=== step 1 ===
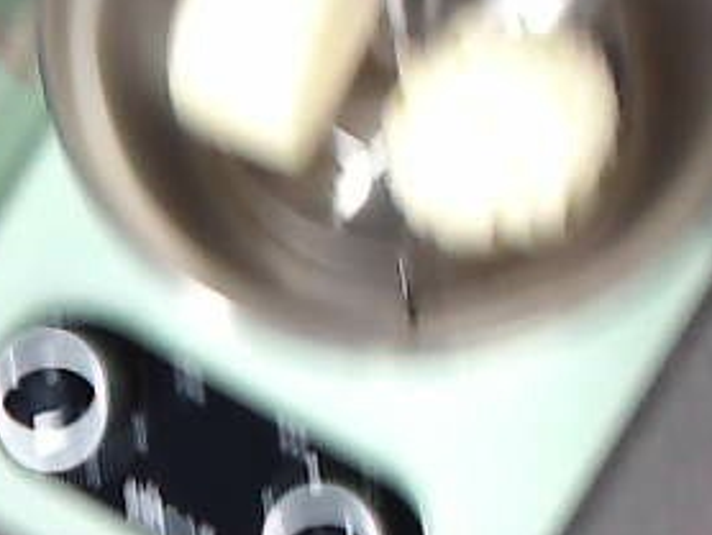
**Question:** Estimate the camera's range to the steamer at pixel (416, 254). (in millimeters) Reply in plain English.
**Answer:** Roughly 263 millimeters from the viewpoint.

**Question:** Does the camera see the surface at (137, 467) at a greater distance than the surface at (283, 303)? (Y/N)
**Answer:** Y

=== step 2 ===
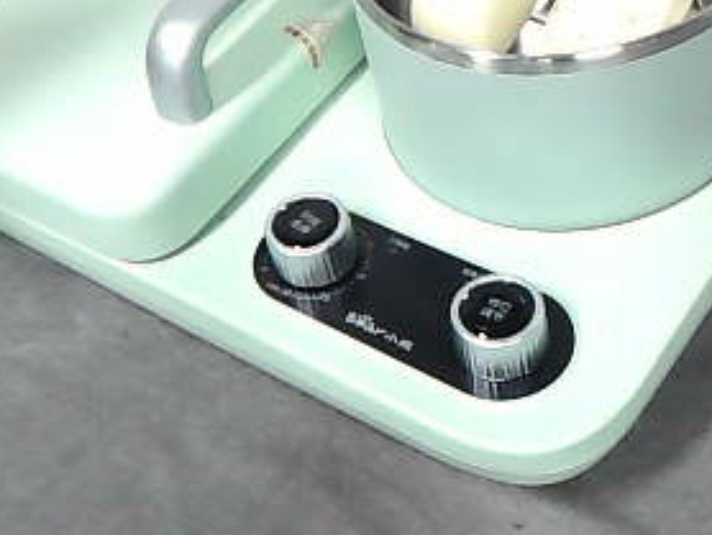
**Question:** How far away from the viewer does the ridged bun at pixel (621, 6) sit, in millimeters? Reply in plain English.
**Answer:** Close to 421 millimeters.

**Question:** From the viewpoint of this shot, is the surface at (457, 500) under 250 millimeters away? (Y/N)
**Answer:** N

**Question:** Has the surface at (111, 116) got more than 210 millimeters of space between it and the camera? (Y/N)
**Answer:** Y

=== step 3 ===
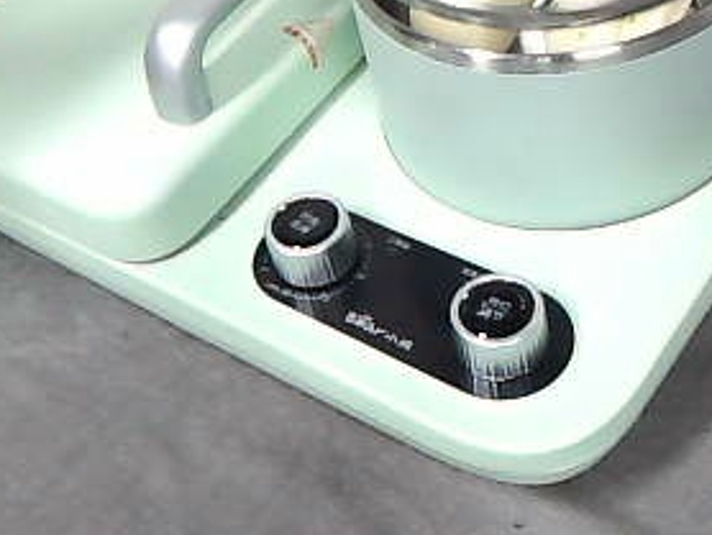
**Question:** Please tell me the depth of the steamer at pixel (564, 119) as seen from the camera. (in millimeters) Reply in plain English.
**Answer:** 399 millimeters.

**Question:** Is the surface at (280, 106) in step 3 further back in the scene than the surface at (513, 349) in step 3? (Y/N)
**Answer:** Y

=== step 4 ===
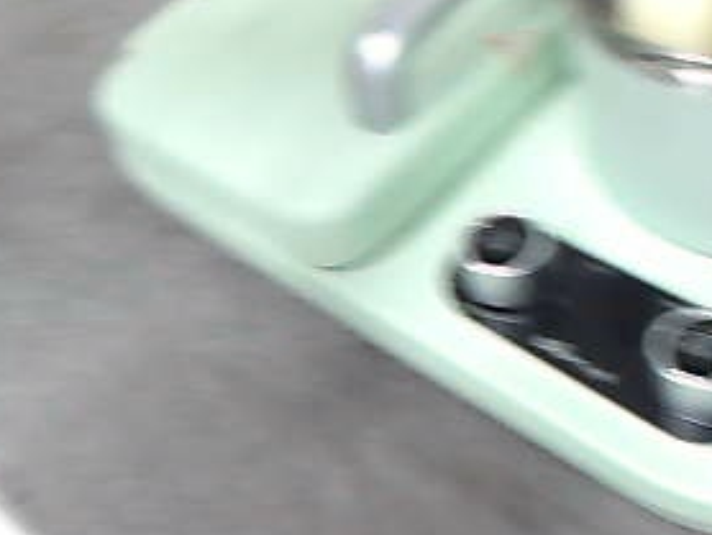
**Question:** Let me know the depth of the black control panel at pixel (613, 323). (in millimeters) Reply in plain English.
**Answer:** The camera is 414 millimeters from the black control panel at pixel (613, 323).

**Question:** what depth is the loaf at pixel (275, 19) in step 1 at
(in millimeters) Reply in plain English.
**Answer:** Roughly 262 millimeters.

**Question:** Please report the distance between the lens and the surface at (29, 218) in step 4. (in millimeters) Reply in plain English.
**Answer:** I'd estimate 609 millimeters.

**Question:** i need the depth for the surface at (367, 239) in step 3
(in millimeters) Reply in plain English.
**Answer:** The surface at (367, 239) in step 3 sits about 453 millimeters away.

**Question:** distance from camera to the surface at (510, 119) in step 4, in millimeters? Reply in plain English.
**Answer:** The depth is 491 millimeters.

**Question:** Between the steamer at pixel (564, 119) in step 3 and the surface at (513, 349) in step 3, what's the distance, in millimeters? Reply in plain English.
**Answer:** They're about 81 millimeters apart.

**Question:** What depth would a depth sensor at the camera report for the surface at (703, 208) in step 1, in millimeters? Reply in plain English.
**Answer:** Maybe 234 millimeters.

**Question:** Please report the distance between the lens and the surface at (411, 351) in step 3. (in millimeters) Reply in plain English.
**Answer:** Roughly 416 millimeters from the viewpoint.

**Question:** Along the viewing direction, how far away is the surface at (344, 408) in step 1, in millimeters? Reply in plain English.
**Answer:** Roughly 322 millimeters from the viewpoint.

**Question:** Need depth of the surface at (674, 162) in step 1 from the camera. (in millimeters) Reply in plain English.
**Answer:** 244 millimeters or so.

